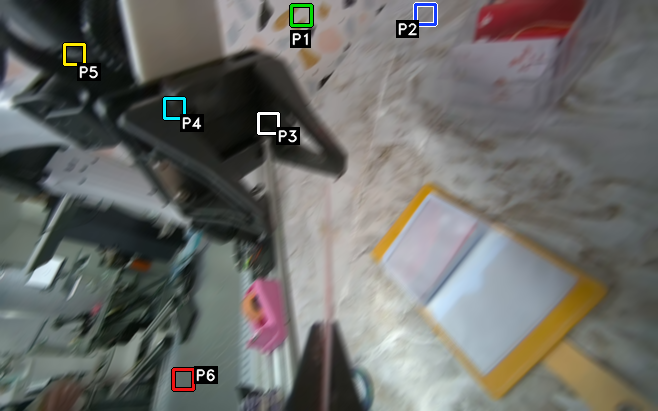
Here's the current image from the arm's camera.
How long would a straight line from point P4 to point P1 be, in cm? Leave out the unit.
56.0

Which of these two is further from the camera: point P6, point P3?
point P6

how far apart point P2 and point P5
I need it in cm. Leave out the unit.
46.3

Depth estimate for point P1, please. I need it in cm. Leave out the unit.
53.9

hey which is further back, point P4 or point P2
point P2

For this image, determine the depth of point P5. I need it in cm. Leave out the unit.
14.3

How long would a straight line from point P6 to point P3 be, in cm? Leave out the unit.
63.1

